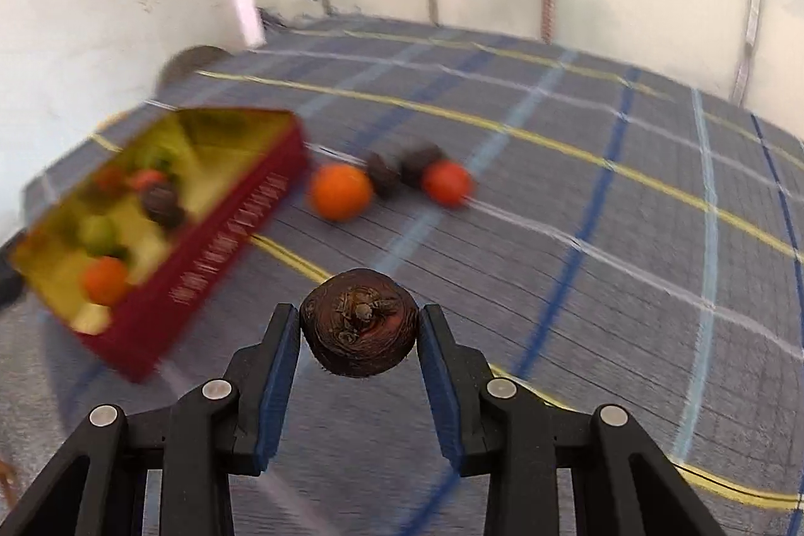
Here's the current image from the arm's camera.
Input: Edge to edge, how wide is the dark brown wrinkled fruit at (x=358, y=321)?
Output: 0.034m.
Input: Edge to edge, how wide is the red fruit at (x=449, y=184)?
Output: 0.036m.
